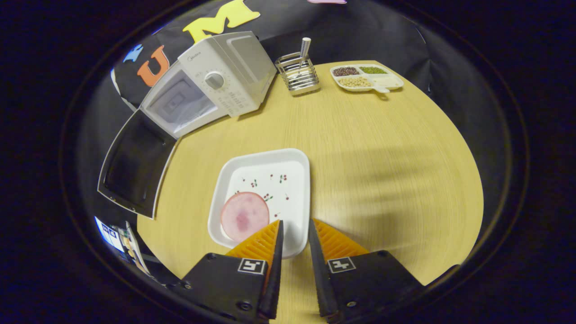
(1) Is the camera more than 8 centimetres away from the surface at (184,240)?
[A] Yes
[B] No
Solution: A
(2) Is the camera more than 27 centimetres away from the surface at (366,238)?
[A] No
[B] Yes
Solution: A
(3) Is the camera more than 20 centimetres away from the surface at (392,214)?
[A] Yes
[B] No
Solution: B
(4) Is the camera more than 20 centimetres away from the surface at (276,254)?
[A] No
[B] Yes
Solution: A
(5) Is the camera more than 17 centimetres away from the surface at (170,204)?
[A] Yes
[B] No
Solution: A
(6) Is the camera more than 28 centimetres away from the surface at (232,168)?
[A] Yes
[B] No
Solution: B
